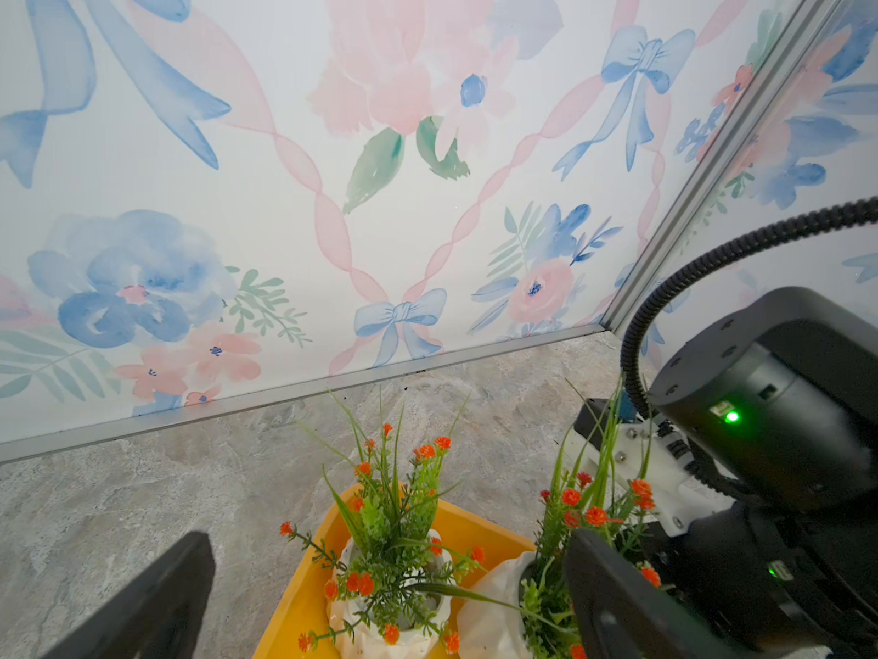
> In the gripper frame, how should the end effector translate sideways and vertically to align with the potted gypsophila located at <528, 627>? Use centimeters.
It's 7.5 cm to the right and 13.5 cm down in the gripper's frame.
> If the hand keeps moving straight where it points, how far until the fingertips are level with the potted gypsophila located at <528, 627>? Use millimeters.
Something like 49 mm.
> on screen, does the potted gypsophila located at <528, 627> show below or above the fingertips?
In the photo, the potted gypsophila located at <528, 627> is below the fingertips.
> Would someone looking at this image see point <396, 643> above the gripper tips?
No.
